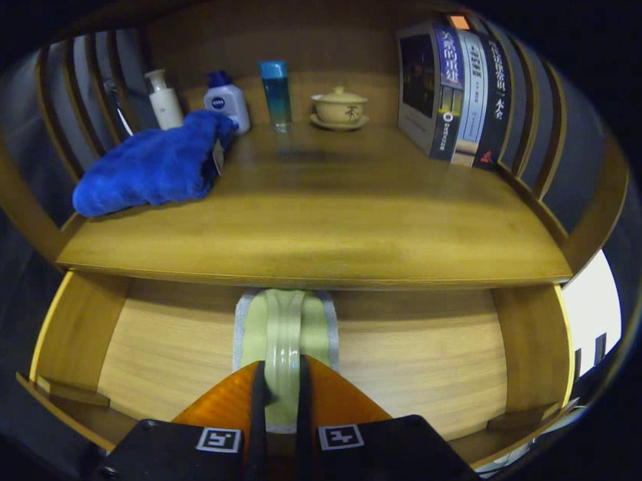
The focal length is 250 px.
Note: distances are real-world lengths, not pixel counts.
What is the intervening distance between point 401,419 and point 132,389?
295 millimetres

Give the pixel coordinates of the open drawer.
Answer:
(153, 360)

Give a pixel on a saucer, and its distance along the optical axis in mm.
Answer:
(338, 126), 339 mm

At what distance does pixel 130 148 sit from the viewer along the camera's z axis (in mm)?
216

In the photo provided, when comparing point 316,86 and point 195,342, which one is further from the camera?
point 316,86

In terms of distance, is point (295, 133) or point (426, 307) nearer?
point (426, 307)

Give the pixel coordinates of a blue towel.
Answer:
(145, 170)

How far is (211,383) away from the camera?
0.646 ft

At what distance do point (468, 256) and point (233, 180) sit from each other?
0.235 meters

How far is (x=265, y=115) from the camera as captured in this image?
388 mm

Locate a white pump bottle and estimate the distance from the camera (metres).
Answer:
(164,101), 0.287 metres

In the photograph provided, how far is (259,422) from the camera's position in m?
0.063

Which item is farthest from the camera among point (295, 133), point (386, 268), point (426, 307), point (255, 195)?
point (295, 133)

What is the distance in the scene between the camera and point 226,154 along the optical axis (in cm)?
30.4

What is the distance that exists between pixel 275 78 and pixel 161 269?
320mm

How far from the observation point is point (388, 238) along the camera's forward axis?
18.0 cm

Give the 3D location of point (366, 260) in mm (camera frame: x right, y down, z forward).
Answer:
(30, 15, 166)

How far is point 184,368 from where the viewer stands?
20.4 centimetres

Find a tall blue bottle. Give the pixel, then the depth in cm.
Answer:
(275, 94), 30.5 cm

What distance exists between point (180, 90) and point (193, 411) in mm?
518

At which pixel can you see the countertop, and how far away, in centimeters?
[337,230], 18.7 centimeters

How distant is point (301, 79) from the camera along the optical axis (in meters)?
0.340

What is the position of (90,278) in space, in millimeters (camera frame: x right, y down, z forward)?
(-262, 43, 194)
